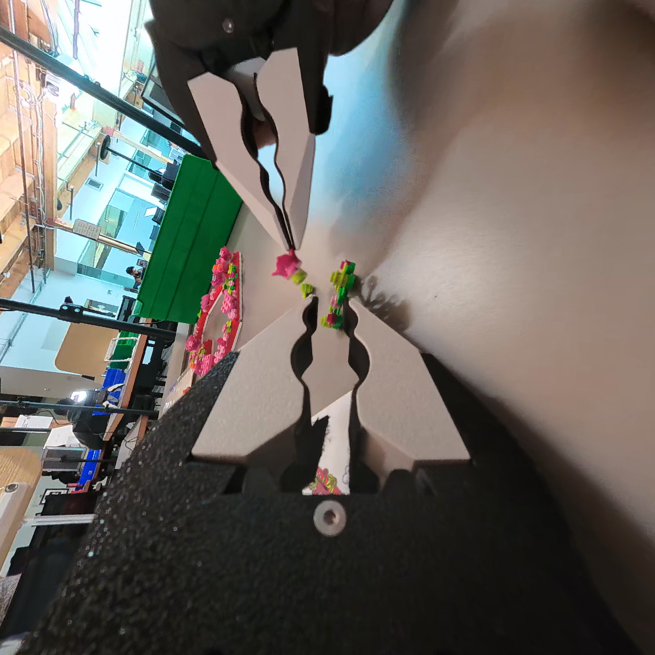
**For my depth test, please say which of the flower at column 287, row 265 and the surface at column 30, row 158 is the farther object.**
surface at column 30, row 158

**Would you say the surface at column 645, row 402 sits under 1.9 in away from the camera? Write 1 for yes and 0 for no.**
0

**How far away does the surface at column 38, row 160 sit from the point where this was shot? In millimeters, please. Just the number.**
4876

